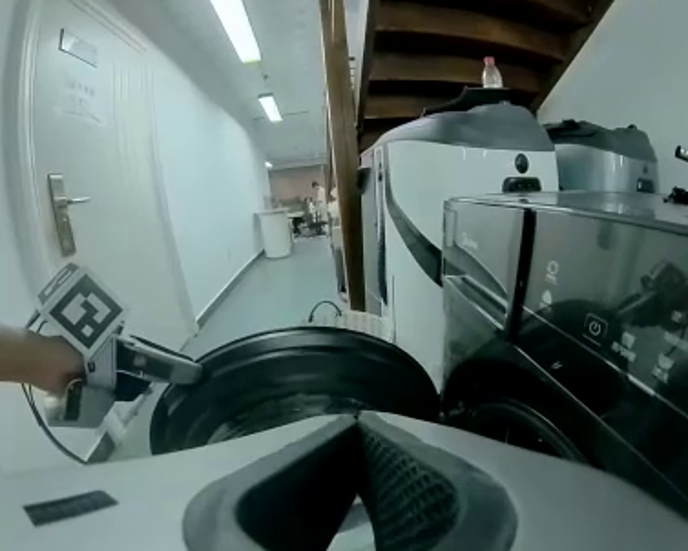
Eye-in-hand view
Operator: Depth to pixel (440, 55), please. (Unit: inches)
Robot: 47.7 in or so.
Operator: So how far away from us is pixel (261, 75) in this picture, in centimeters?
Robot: I'd say 300.4 cm.
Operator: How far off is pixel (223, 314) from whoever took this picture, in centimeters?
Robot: I'd estimate 218.3 cm.
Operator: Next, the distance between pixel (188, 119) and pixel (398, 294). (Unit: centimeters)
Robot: Looks like 245.9 cm.
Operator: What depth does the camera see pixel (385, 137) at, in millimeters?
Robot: 831 mm.
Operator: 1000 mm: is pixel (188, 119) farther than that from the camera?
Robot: yes
